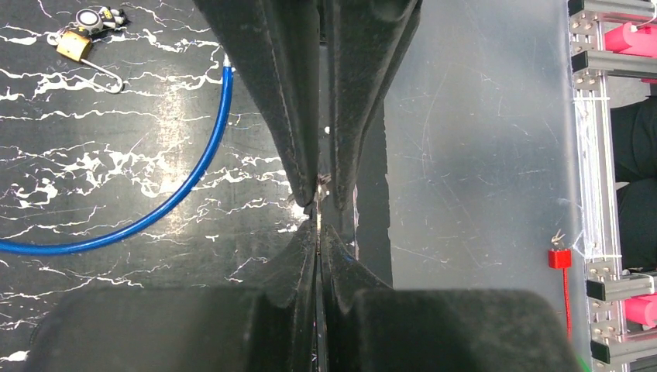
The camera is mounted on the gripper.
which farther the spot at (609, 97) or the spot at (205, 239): The spot at (609, 97)
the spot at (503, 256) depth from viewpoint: 21.8 inches
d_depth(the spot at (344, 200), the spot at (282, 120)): 0.9 inches
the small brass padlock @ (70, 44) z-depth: 15.7 inches
